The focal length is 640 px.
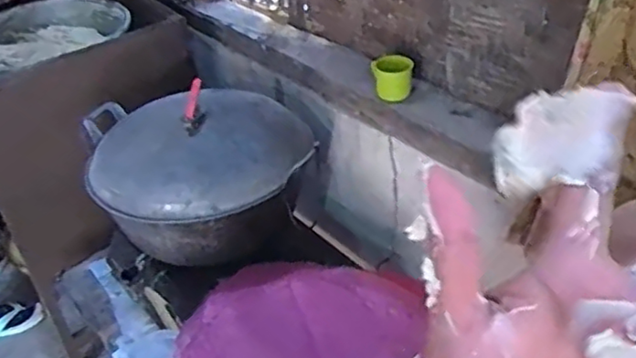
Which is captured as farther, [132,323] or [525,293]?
[132,323]

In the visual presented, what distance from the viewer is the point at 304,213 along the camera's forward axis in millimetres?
1607

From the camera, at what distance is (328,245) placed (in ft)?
4.569

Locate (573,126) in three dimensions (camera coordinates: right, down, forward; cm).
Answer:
(9.8, -2.0, 24.7)

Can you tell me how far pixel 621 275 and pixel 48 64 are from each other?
5.393 feet

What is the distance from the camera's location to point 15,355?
206.9 cm

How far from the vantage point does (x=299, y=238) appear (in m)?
1.394

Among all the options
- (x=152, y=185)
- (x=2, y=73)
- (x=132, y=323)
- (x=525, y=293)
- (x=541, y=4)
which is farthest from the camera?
(x=2, y=73)

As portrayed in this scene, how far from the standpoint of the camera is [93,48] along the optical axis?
1.623m

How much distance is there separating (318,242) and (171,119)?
1.331 feet

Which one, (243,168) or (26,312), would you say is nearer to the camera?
(243,168)

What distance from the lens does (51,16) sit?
6.148ft

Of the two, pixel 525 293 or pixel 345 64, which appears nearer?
pixel 525 293

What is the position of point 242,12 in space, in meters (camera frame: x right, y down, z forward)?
(-0.213, -0.471, 1.821)

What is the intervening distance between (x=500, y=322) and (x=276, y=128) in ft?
3.684

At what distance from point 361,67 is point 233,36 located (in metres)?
0.423

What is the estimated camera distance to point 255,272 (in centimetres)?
133.8

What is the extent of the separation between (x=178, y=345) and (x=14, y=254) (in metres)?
1.438

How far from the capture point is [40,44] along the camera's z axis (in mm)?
1896

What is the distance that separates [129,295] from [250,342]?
44.5 cm

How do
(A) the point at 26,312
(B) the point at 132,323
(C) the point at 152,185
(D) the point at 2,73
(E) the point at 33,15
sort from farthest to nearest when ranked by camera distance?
(A) the point at 26,312 > (E) the point at 33,15 > (D) the point at 2,73 > (B) the point at 132,323 > (C) the point at 152,185

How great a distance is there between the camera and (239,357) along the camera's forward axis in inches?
45.37

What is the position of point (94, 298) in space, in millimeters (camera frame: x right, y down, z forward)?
(-546, 291, 1575)
